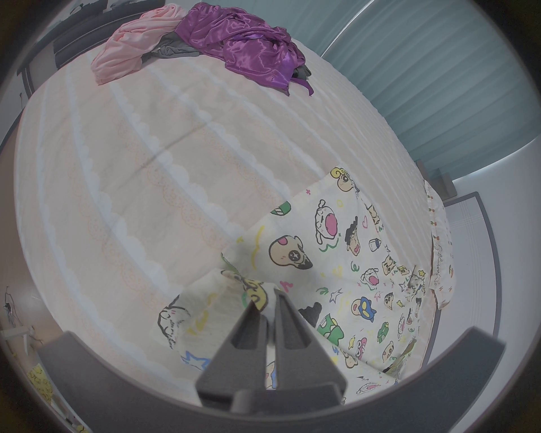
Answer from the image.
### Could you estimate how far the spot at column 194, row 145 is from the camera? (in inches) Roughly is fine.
6 inches, roughly.

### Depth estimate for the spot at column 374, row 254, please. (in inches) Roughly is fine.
Roughly 9 inches.

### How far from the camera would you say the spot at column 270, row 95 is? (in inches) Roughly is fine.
About 9 inches from the camera.

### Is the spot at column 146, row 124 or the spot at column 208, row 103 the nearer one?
The spot at column 146, row 124 is closer to the camera.

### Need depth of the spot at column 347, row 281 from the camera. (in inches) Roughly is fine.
It's about 7 inches away.

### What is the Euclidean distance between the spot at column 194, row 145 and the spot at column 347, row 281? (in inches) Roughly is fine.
About 10 inches apart.

